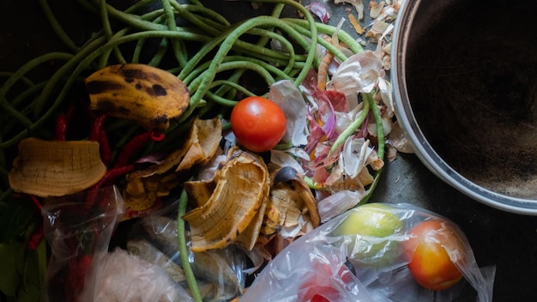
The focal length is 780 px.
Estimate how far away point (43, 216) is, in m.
0.712
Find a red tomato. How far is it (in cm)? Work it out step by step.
Position in the image: (433, 255)
Endpoints: (430, 220), (437, 290)
Size in the image = √((437 - 430)² + (290 - 220)²) = 70 px
True size ≈ 6.5 cm
Distance = focal length × true size / size in the image = 780 × 6.5 / 70 = 72.4 cm
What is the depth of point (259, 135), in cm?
72.2
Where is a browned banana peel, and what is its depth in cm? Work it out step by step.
Position in the image: (138, 94)
Endpoints: (86, 83), (188, 105)
Size in the image = √((188 - 86)² + (105 - 83)²) = 104 px
True size ≈ 9.3 cm
Distance = focal length × true size / size in the image = 780 × 9.3 / 104 = 69.8 cm
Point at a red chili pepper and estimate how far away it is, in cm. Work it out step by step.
Position in the image: (135, 147)
Endpoints: (114, 164), (159, 133)
Size in the image = √((159 - 114)² + (164 - 133)²) = 55 px
True size ≈ 5.1 cm
Distance = focal length × true size / size in the image = 780 × 5.1 / 55 = 72.3 cm
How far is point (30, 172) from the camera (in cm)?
70.0
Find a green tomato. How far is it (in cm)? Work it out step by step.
Position in the image: (372, 234)
Endpoints: (356, 208), (389, 263)
Size in the image = √((389 - 356)² + (263 - 208)²) = 64 px
True size ≈ 6.1 cm
Distance = focal length × true size / size in the image = 780 × 6.1 / 64 = 74.3 cm
